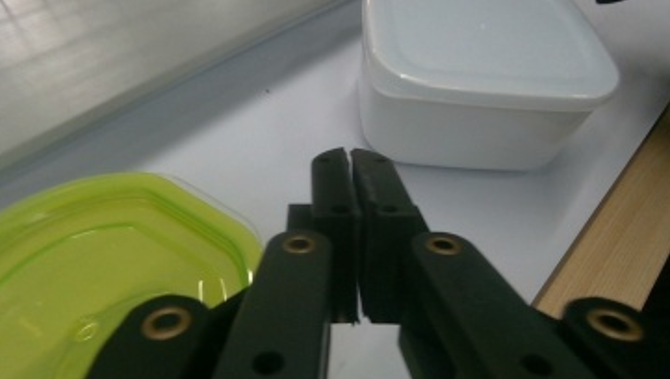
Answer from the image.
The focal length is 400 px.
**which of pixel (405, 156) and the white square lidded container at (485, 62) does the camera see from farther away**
Pixel (405, 156), by depth.

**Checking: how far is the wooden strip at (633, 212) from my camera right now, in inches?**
Somewhere near 9.3 in.

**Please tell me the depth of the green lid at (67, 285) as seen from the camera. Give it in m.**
About 0.155 m from the camera.

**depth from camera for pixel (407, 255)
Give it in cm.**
Roughly 7.9 cm from the viewpoint.

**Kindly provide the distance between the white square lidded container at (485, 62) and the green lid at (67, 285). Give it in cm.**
approx 21.3 cm

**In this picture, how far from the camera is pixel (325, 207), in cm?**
Somewhere near 9.0 cm.

